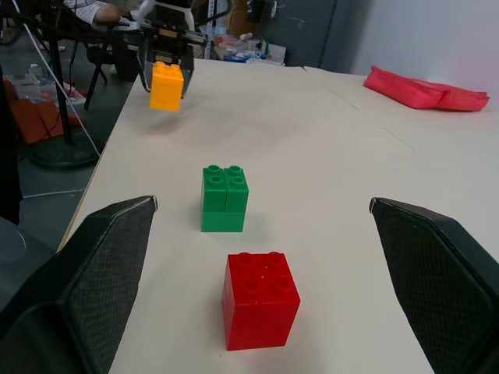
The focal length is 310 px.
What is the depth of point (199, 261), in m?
0.197
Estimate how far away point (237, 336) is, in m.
0.143
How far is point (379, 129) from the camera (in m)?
0.474
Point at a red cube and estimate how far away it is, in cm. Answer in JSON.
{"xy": [260, 299], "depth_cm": 13.3}
